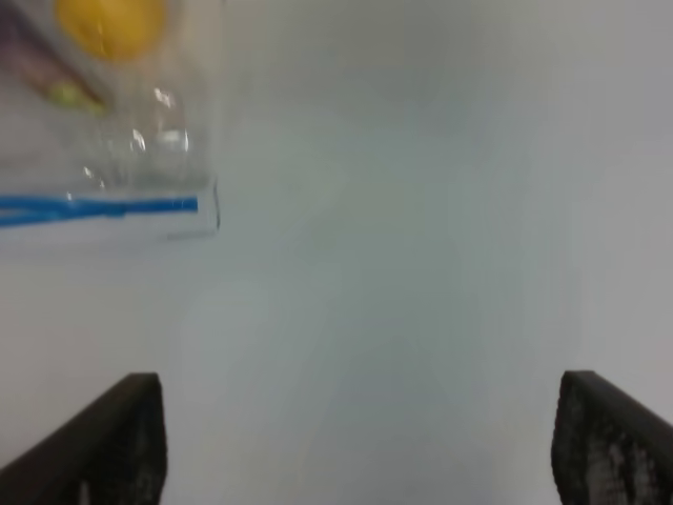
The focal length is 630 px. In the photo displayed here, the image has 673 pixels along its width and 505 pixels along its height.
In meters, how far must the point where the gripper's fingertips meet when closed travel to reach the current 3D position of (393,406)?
0.264

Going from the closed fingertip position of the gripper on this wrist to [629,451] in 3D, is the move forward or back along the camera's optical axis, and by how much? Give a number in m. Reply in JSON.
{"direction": "back", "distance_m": 0.028}

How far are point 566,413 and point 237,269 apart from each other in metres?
0.319

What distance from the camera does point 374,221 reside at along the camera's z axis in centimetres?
40.8

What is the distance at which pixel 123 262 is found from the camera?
1.404 feet

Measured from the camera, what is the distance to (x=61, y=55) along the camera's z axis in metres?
0.460

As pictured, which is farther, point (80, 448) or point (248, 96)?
point (248, 96)

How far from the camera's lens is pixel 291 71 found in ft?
1.471

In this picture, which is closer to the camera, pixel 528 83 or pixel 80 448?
pixel 80 448

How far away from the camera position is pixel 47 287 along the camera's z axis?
0.432m

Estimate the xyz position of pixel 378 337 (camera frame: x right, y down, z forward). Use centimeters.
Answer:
(2.7, 4.9, 38.7)

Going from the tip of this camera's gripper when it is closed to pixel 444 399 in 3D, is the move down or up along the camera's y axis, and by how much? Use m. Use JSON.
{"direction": "down", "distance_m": 0.053}

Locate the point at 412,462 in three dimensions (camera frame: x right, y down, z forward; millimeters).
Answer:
(45, 118, 367)

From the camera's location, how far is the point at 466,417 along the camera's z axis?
368 mm

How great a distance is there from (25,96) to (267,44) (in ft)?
0.599

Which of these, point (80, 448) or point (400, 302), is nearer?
point (80, 448)

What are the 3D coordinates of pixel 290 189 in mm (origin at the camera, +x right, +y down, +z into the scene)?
(-29, -45, 423)

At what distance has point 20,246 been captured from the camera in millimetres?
444

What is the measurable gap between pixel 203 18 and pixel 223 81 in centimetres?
5.6

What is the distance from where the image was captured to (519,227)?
39.2 cm

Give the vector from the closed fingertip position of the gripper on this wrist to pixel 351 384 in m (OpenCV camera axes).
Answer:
(0.006, 0.047, 0.263)

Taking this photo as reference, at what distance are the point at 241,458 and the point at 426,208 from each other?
192mm

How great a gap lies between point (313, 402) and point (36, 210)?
0.238 meters

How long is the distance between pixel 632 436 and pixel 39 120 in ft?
1.546

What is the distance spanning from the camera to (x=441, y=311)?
1.265 feet
